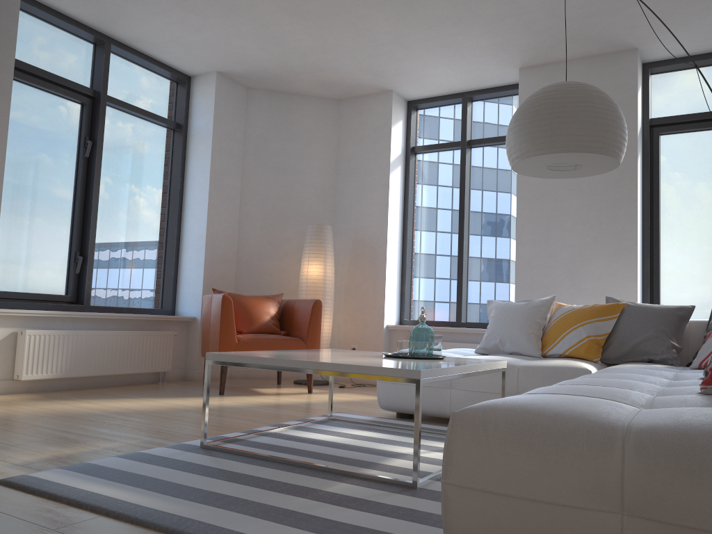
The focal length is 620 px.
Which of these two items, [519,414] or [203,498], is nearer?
[519,414]

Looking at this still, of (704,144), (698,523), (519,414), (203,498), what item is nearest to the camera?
(698,523)

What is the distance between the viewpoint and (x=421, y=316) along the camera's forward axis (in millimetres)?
3244

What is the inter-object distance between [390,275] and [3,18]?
386 cm

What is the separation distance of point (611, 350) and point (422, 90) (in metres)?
3.45

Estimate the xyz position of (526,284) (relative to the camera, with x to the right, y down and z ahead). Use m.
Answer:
(1.50, 0.16, 5.45)

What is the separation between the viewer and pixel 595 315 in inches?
159

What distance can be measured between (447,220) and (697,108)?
2432mm

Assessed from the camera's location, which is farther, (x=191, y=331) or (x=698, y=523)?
(x=191, y=331)

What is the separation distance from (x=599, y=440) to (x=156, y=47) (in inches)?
211

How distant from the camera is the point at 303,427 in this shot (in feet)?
11.3

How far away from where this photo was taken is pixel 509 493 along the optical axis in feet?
4.64

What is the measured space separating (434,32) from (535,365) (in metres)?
2.92

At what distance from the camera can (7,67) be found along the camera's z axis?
4.26 metres

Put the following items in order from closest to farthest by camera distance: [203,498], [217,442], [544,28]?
[203,498], [217,442], [544,28]

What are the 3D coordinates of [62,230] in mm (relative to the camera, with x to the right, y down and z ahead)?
(-2430, -303, 5112)

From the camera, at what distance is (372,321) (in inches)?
244

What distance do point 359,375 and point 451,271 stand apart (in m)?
4.01

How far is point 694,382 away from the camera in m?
2.52

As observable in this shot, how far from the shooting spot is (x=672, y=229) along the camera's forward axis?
17.5 feet

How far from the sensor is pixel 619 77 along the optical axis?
522 centimetres

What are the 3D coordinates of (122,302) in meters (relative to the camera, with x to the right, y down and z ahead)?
(-2.13, 0.33, 5.61)

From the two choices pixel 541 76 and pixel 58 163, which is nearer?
pixel 58 163
